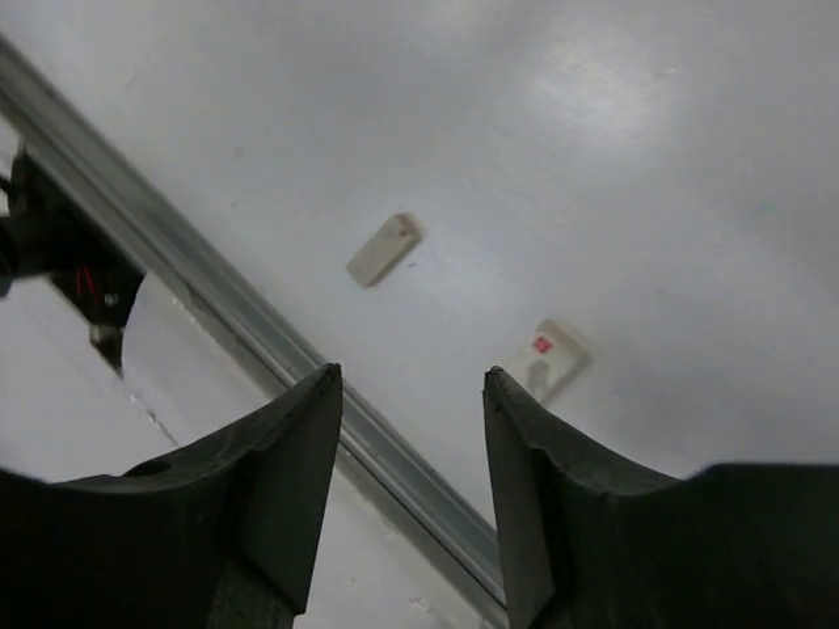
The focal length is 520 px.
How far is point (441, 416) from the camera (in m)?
0.352
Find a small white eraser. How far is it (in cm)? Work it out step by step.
Location: (397, 236)
Opposite edges: (372, 237), (397, 262)
Size in the image = √((397 - 372)² + (262 - 237)²) = 35 px
Physical size ≈ 2.3 cm
Depth = focal length · physical size / size in the image = 520 · 2.3 / 35 = 34.2 cm
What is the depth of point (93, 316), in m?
0.503
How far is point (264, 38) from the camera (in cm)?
34.4
